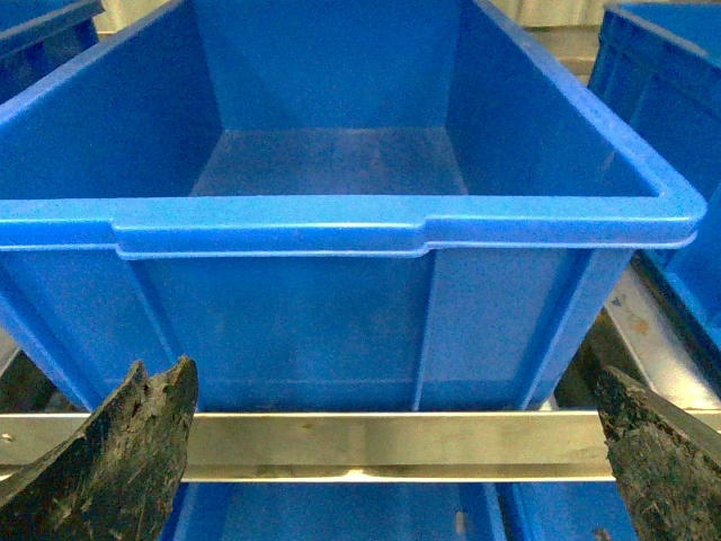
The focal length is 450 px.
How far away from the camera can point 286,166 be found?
0.544 metres

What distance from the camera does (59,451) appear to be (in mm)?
70

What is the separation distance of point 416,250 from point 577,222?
0.060m

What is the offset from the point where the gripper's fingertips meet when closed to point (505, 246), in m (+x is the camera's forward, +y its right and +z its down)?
(0.072, 0.048, -0.034)

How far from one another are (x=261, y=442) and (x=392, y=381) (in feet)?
0.277

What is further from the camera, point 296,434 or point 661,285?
point 661,285

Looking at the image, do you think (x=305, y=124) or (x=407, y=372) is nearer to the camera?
(x=407, y=372)

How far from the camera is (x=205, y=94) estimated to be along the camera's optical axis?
21.55 inches

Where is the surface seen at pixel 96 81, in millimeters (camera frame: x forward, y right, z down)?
(317, -188, -139)

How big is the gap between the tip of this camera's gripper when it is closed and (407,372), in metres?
0.152

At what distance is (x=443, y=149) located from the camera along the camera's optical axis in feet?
1.848

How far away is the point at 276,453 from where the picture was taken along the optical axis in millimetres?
268

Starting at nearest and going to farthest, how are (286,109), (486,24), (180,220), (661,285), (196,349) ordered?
(180,220), (196,349), (661,285), (486,24), (286,109)

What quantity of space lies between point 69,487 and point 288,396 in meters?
0.207

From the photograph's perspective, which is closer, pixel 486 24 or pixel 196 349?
pixel 196 349

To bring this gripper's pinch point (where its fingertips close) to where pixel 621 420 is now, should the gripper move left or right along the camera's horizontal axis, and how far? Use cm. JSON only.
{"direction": "right", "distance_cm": 4.5}

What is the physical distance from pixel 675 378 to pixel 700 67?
9.98 inches

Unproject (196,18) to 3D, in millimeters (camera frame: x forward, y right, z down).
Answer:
(530, -195, -307)

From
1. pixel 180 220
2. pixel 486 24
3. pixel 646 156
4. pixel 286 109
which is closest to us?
pixel 180 220

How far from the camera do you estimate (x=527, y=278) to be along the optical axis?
19.6 cm

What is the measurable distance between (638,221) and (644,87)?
0.365 meters

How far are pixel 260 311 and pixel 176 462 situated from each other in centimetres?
12.1

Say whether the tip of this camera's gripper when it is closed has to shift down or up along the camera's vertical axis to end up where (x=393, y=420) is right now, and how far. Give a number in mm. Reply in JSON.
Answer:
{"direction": "down", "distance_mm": 57}

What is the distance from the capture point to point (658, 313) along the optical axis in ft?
1.105

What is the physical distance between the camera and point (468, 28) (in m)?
0.490

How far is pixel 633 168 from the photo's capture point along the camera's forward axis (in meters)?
0.189

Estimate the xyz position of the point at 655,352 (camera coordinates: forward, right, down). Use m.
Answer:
(0.306, 0.203, 0.052)
